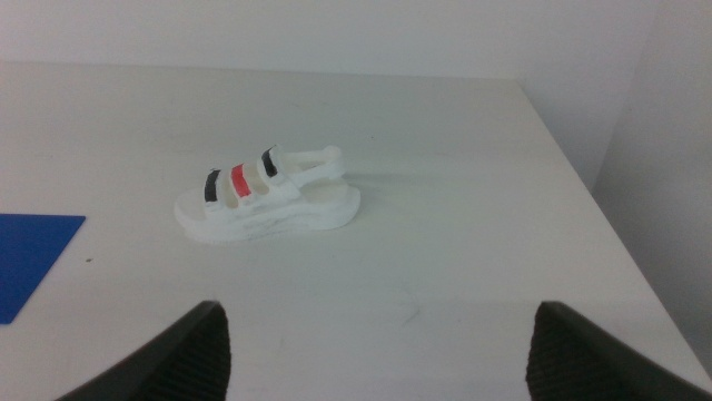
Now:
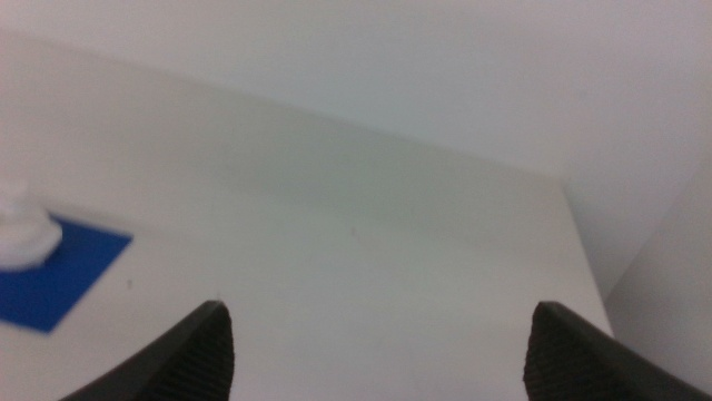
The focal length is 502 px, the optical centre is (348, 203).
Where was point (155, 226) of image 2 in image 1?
[107, 203]
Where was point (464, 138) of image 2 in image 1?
[411, 59]
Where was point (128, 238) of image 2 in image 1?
[81, 219]
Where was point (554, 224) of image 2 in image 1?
[517, 115]
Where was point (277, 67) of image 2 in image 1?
[205, 33]
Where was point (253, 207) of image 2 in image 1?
[206, 166]
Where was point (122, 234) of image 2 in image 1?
[74, 217]
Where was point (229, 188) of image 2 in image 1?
[179, 154]
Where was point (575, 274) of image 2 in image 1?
[546, 153]
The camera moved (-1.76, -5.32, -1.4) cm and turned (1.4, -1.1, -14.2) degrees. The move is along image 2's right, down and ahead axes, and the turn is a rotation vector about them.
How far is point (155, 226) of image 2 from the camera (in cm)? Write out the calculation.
Match in image 1: (107, 203)
Lens distortion: small
With the camera's turn undone = (107, 203) rotated by (-1.4, 1.1, 14.2) degrees = (125, 158)
Disparity in y = 158 - 226 = -68 px
Pixels from centre = 158 - 203 = -45 px
Depth = (focal length * move down - pixels from centre * move ahead) / disparity = (502 * (-5.32) - (-45) * (-1.4)) / (-68) = (-2670.64 - 63) / (-68) = -2733.64 / (-68) = 40.2 cm
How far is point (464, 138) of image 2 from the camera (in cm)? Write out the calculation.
Match in image 1: (411, 59)
Lens distortion: small
With the camera's turn undone = (411, 59) rotated by (-1.4, 1.1, 14.2) degrees = (452, 93)
Disparity in y = 93 - 138 = -45 px
Pixels from centre = 93 - 203 = -110 px
Depth = (focal length * move down - pixels from centre * move ahead) / disparity = (502 * (-5.32) - (-110) * (-1.4)) / (-45) = (-2670.64 - 154) / (-45) = -2824.64 / (-45) = 62.8 cm
